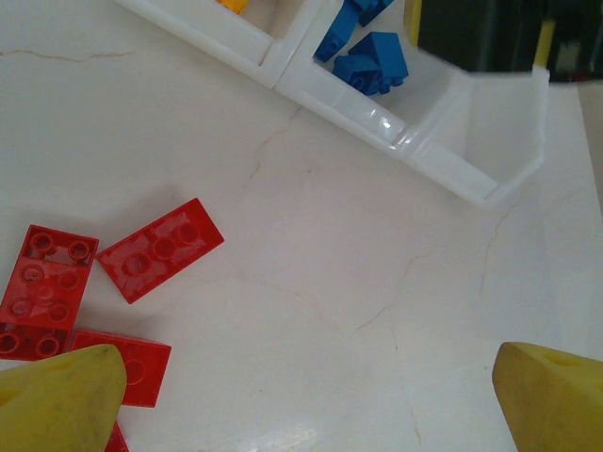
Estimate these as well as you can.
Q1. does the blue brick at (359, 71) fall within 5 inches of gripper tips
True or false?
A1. false

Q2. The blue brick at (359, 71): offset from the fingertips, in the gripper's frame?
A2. right: 1.6 inches / up: 2.2 inches / forward: 9.3 inches

